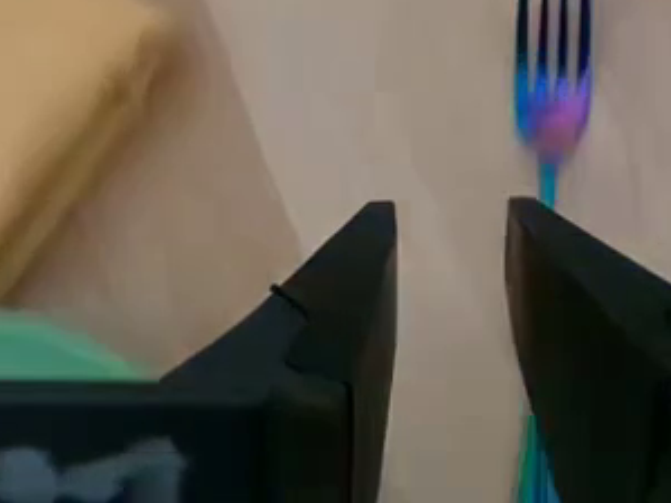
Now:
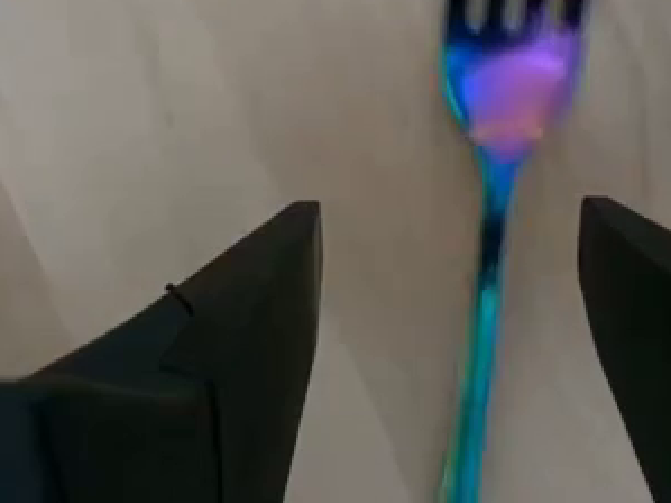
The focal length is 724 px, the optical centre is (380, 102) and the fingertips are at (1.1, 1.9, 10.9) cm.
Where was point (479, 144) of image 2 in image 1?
[535, 151]
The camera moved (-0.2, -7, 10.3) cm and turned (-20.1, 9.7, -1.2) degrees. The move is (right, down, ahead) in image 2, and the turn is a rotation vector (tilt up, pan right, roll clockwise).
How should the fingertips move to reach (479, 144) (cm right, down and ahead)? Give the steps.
Match in image 1: (535, 151)
Lens distortion: small
Corrected for the turn = (535, 151) rotated by (20.1, -9.7, 1.2) degrees = (414, -106)
Parallax in y = -106 - 144 = -250 px
Pixels from centre = -106 - 102 = -208 px
Depth = (focal length × move down - pixels from centre × move ahead) / parallax = (724 × (-7) - (-208) × 10.3) / (-250) = (-5068 - (-2142.4)) / (-250) = -2925.6 / (-250) = 11.7 cm
Right of the camera = (x - centre x) × depth / focal length = (479 - 380) × 11.7 / 724 = 1.6 cm
Down from the camera = (y - centre y) × depth / focal length = (144 - 102) × 11.7 / 724 = 0.7 cm
From the fingertips = (right, down, depth) - fingertips = (1.6, 0.7, 11.7) - (1.1, 1.9, 10.9) = (0.5, -1.2, 0.8) cm
Between the fingers? maybe
